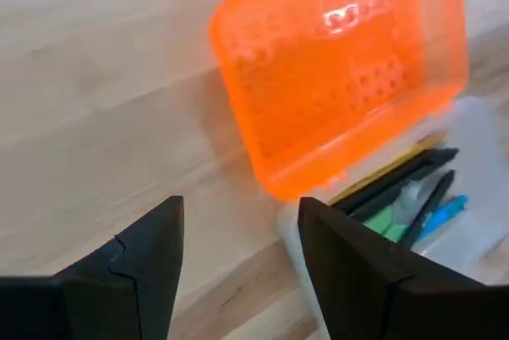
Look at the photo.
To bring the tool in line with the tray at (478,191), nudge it right.
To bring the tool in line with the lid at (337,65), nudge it right.
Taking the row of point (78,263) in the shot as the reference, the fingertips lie above it.
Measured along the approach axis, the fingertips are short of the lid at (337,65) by 0.174 m.
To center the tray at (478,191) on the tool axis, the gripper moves 0.260 m right and 0.096 m down.
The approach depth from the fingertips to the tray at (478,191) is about 0.214 m.
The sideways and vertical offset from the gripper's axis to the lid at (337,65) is 0.084 m right and 0.033 m up.
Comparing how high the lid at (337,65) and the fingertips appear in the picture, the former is higher.
